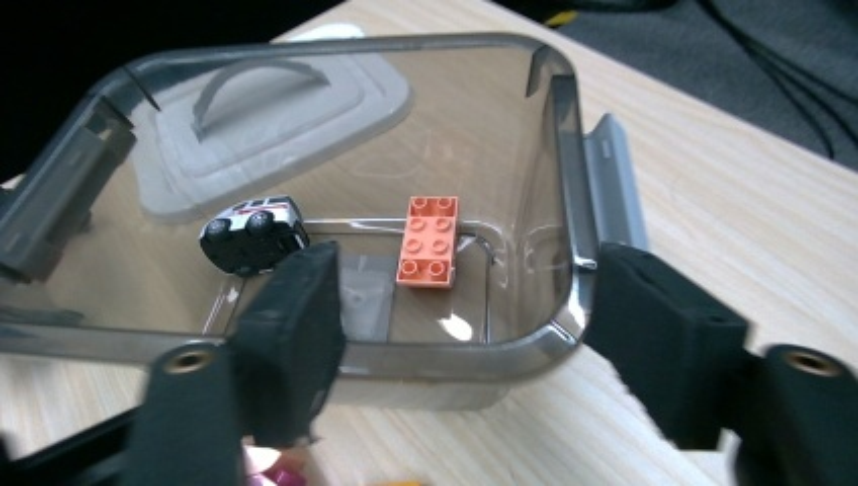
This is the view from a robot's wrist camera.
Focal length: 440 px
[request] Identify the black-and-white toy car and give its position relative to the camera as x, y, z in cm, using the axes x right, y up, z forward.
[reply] -10.6, 0.5, 26.8
